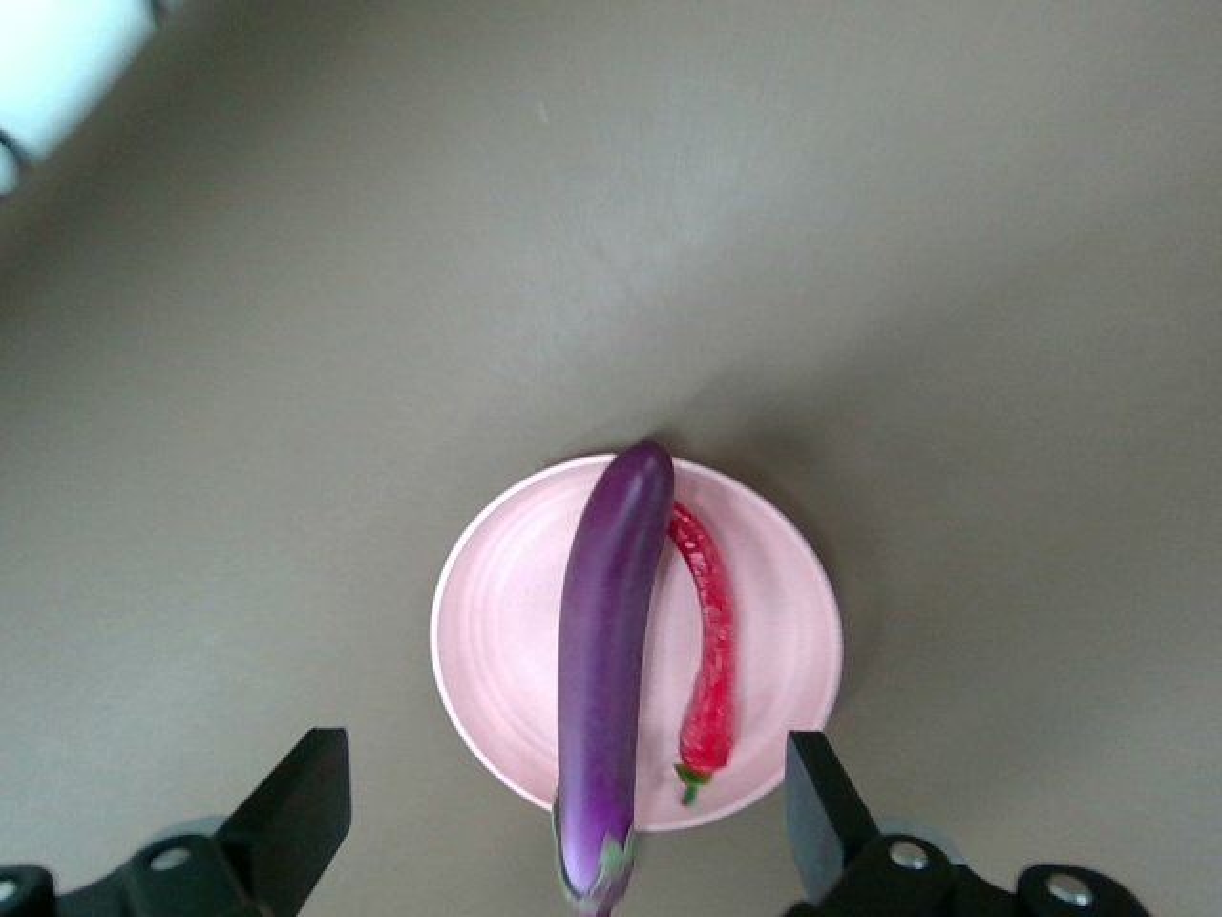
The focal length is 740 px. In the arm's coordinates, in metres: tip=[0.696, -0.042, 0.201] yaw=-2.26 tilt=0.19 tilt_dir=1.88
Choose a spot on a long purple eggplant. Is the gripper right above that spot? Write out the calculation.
Long purple eggplant: at (621, 530)
Going straight down, the gripper lands at: (627, 532)
Gap right in the image ≈ -0.003 m
Gap up in the image ≈ 0.000 m
Image right, in the arm's axes = (cos(yaw), sin(yaw)) = (cos(-2.26), sin(-2.26)) = (-0.636, -0.772)
Image up, in the arm's axes = (-sin(yaw), cos(yaw)) = (0.772, -0.636)
Move = gap right · image right + gap up · image up = -0.003 · (-0.636, -0.772) + 0.000 · (0.772, -0.636) = (0.002, 0.002) m
Target = tip + move = (0.696, -0.042) + (0.002, 0.002) = (0.698, -0.040) m
Length of the move = √(0.002² + 0.002²) = 0.003 m
Lined up (within 0.02 m)? 0.003 < 0.02, so yes
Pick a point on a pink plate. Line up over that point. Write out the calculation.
Pink plate: at (499, 591)
Going straight down, the gripper lands at: (627, 532)
Gap right in the image ≈ -0.071 m
Gap up in the image ≈ -0.051 m
Image right, in the arm's axes = (cos(yaw), sin(yaw)) = (cos(-2.26), sin(-2.26)) = (-0.636, -0.772)
Image up, in the arm's axes = (-sin(yaw), cos(yaw)) = (0.772, -0.636)
Move = gap right · image right + gap up · image up = -0.071 · (-0.636, -0.772) + (-0.051) · (0.772, -0.636) = (0.006, 0.087) m
Target = tip + move = (0.696, -0.042) + (0.006, 0.087) = (0.702, 0.045) m
Length of the move = √(0.006² + 0.087²) = 0.087 m
Lined up already (within 0.02 m)? 0.087 ≥ 0.02, so no
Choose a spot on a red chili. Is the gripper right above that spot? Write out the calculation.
Red chili: at (707, 740)
Going straight down, the gripper lands at: (627, 532)
Gap right in the image ≈ 0.035 m
Gap up in the image ≈ -0.119 m
Image right, in the arm's axes = (cos(yaw), sin(yaw)) = (cos(-2.26), sin(-2.26)) = (-0.636, -0.772)
Image up, in the arm's axes = (-sin(yaw), cos(yaw)) = (0.772, -0.636)
Move = gap right · image right + gap up · image up = 0.035 · (-0.636, -0.772) + (-0.119) · (0.772, -0.636) = (-0.114, 0.049) m
Target = tip + move = (0.696, -0.042) + (-0.114, 0.049) = (0.582, 0.007) m
Length of the move = √((-0.114)² + 0.049²) = 0.124 m
Lined up (within 0.02 m)? 0.124 ≥ 0.02, so no
